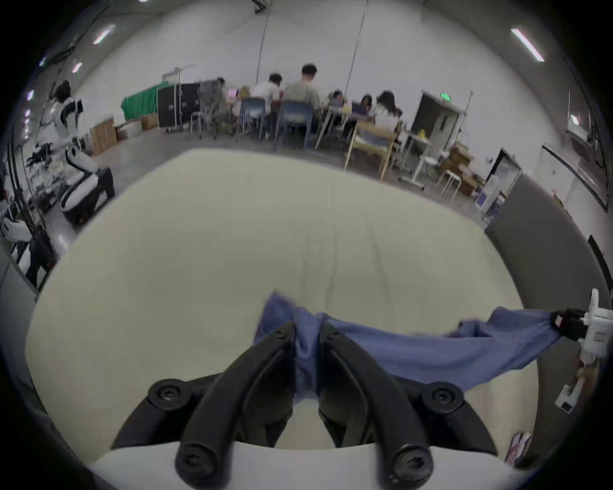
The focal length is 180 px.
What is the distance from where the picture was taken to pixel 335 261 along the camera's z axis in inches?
17.38

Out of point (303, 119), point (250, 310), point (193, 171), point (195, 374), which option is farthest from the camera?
point (303, 119)

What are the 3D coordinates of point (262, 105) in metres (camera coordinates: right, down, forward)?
(-0.676, -2.151, 2.182)

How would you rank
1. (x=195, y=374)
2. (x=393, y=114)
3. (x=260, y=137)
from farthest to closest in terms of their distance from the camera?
1. (x=260, y=137)
2. (x=393, y=114)
3. (x=195, y=374)

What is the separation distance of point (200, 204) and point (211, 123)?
3.347 meters

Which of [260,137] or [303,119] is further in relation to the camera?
[260,137]

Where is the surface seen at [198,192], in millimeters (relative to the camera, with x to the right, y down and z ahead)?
(-388, -191, 563)

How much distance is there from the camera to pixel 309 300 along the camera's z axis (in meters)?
0.357

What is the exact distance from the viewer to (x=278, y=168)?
78.5 centimetres

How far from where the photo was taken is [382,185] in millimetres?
875

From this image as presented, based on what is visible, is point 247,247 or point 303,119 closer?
point 247,247

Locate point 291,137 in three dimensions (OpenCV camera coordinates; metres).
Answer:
(-0.299, -2.138, 3.169)

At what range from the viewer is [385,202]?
2.392 ft

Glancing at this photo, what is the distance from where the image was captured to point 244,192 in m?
0.598

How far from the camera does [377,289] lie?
0.400 metres

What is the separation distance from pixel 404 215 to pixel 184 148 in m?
3.281

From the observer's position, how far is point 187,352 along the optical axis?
0.766ft

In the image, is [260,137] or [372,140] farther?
[260,137]

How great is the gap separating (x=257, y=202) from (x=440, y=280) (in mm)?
631

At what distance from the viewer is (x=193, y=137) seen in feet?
9.251

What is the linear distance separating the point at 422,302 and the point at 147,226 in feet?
2.651

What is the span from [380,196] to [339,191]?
212 mm

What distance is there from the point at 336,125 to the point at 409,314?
13.826 ft
